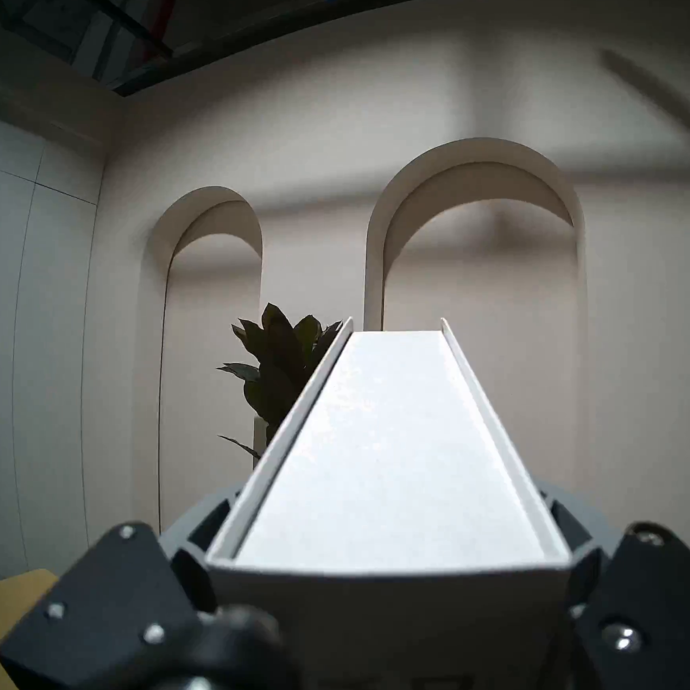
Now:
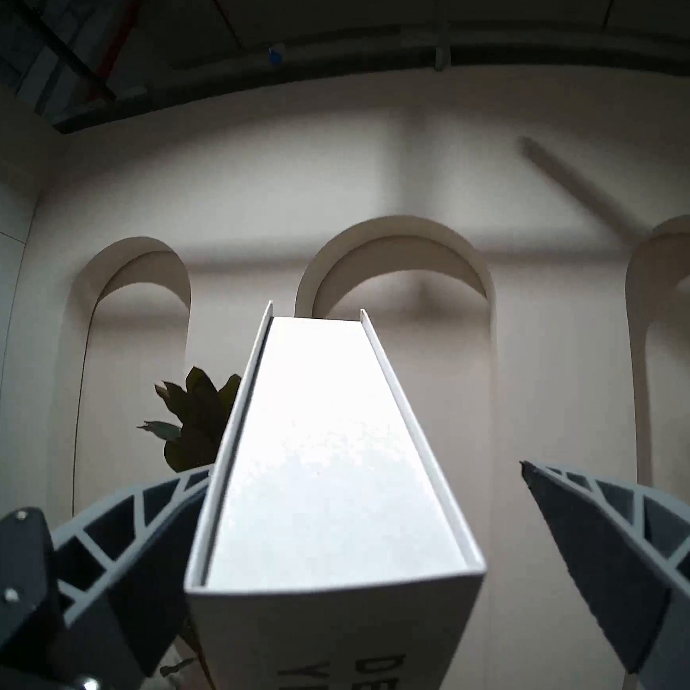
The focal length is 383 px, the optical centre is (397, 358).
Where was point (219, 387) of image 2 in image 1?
[293, 324]
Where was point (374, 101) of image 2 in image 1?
[437, 24]
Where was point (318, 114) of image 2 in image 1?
[379, 43]
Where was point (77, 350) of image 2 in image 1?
[156, 306]
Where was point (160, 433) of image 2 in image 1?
[240, 373]
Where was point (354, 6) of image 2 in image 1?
out of view
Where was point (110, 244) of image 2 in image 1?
[180, 197]
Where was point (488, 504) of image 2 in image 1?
[573, 448]
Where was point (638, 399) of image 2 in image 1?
out of view
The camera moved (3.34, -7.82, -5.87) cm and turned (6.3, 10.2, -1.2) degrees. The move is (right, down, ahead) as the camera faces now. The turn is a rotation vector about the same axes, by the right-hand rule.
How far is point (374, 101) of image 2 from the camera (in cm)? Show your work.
Match in image 1: (437, 24)
Lens distortion: too large to triangulate
Estimated depth ≈ 168.1 cm
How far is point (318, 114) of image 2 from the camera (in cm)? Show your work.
Match in image 1: (379, 43)
Lens distortion: too large to triangulate
Estimated depth ≈ 170.7 cm
